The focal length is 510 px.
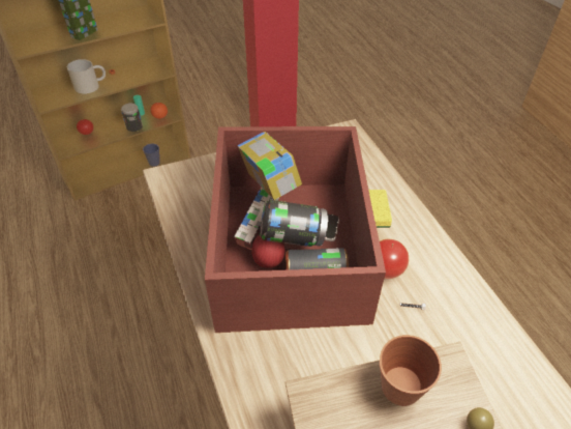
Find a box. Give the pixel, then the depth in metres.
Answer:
[270, 165], 0.968 metres

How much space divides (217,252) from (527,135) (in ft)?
7.187

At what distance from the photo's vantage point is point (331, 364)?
92.8 centimetres

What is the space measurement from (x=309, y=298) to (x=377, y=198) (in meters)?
0.372

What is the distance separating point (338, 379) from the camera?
31.34 inches

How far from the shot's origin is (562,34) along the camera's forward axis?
234.8cm

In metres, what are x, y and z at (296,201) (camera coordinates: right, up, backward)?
(0.027, 0.030, -1.202)

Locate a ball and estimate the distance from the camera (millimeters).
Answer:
(480, 422), 709 millimeters

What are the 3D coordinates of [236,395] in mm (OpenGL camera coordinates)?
(-82, -309, -893)

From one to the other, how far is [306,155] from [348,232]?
0.199 meters

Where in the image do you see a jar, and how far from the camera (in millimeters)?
(293, 223), 977 millimeters

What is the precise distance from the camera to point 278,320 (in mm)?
953

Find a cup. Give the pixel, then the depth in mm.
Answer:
(409, 369), 800 mm

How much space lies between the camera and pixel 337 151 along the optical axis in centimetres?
116.4

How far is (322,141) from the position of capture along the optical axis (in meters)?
1.141

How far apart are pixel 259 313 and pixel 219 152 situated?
0.342 meters

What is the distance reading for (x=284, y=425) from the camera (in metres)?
0.857

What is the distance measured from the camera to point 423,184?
2308 mm
